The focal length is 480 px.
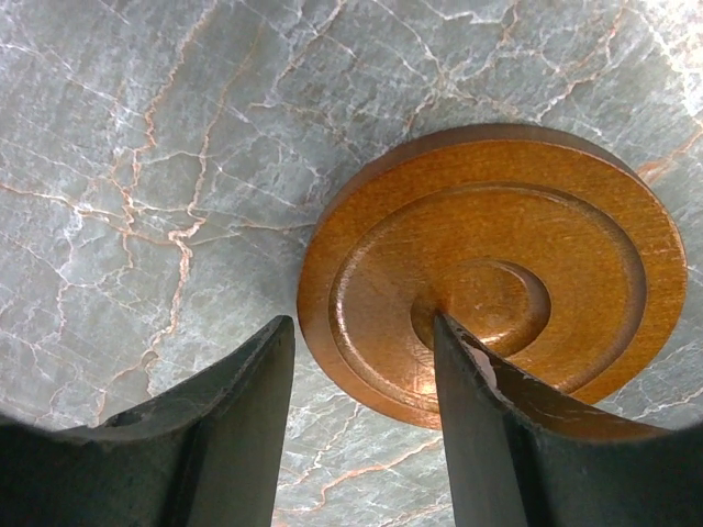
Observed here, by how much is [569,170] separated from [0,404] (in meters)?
0.237

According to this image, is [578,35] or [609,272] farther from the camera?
[609,272]

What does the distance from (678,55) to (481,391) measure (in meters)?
0.087

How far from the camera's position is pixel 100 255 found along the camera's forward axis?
0.499ft

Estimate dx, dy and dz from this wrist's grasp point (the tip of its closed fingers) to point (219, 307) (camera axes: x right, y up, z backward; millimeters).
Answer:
(-47, 4, -11)

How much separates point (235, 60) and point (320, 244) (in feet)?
0.163

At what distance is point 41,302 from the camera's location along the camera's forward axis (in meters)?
0.167

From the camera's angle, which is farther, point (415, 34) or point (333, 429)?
point (333, 429)

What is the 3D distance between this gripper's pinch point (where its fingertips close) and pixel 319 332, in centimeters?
1.3

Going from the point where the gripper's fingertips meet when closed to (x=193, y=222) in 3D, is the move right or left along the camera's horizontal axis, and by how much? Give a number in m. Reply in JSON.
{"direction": "left", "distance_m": 0.049}

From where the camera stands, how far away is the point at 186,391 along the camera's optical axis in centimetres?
8.9

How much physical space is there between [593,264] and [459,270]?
36 millimetres

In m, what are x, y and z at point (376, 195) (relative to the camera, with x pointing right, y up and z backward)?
(0.006, 0.017, -0.120)

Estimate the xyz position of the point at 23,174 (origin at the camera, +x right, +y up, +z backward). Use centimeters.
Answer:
(-9.3, 2.5, -13.7)

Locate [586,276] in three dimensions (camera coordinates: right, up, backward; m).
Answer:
(0.064, -0.003, -0.127)

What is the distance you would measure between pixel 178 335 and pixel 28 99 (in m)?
0.085

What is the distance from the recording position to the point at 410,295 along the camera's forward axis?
0.450 feet

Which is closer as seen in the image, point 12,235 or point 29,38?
point 29,38

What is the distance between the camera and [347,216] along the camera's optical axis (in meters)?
0.124

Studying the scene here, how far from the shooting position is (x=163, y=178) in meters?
0.133

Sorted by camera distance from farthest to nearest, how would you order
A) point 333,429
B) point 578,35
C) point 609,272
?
point 333,429
point 609,272
point 578,35

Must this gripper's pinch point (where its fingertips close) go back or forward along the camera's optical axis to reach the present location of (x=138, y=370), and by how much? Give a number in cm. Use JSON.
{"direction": "forward", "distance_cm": 3.4}

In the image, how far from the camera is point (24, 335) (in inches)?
6.99

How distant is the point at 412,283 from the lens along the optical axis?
0.135 meters

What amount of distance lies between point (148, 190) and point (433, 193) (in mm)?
80

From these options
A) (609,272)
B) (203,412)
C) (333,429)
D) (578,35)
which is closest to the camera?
(203,412)

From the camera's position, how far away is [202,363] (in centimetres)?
17.8
